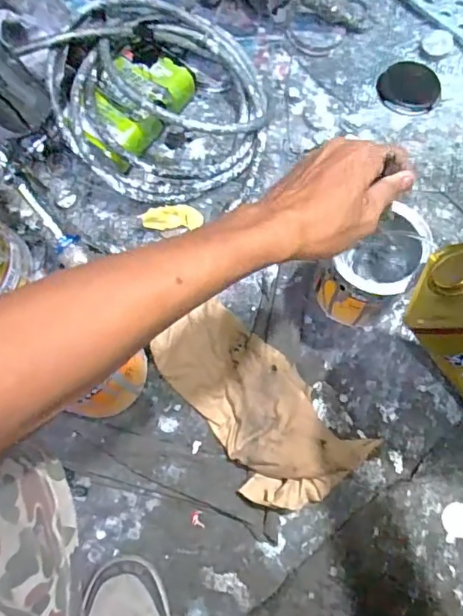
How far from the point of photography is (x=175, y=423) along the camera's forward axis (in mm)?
601

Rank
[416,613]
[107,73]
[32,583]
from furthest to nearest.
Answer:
1. [107,73]
2. [416,613]
3. [32,583]

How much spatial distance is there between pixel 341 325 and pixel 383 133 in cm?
30.0

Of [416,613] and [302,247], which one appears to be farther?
[416,613]

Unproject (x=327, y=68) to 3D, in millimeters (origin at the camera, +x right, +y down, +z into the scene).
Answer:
(149, -371, 774)

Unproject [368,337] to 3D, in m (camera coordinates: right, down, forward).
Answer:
(0.174, 0.038, 0.639)

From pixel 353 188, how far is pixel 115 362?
19.5 cm

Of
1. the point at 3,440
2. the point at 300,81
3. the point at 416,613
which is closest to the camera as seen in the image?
the point at 3,440

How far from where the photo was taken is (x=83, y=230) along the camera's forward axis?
700 millimetres

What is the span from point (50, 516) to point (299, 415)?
31.8cm

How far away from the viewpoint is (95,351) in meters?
0.243

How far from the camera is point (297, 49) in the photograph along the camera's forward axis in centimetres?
78.6

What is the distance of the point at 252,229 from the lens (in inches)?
12.20

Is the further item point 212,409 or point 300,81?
point 300,81

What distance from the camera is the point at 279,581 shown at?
1.828 feet

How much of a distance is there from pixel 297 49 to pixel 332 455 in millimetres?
611

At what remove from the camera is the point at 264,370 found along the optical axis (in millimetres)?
607

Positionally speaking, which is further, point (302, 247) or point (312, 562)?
point (312, 562)

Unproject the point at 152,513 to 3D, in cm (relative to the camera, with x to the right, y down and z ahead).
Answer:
(-9.2, 23.9, 58.5)

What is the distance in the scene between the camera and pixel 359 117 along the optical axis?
0.738m

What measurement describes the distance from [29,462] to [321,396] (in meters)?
0.369

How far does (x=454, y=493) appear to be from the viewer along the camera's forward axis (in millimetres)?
581

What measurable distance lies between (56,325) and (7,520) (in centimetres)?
14.9
